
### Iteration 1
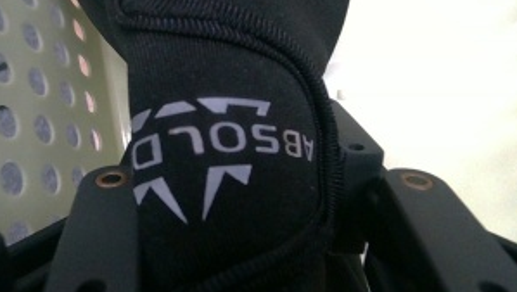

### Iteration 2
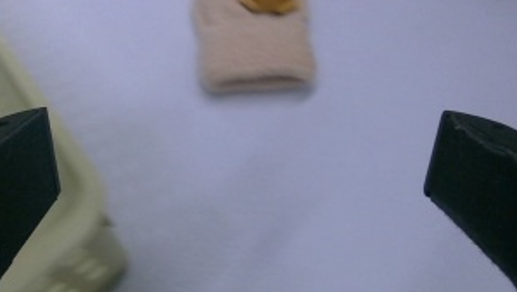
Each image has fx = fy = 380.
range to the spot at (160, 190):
20.9 cm
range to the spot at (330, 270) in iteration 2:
19.5 cm
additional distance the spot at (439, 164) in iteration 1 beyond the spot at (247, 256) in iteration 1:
8.5 cm
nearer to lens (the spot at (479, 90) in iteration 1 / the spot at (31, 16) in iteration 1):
the spot at (31, 16) in iteration 1
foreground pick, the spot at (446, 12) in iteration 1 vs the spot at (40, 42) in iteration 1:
the spot at (40, 42) in iteration 1
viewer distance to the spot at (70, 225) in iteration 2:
11.3 cm
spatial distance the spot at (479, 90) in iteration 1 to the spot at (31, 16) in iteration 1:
16.0 cm
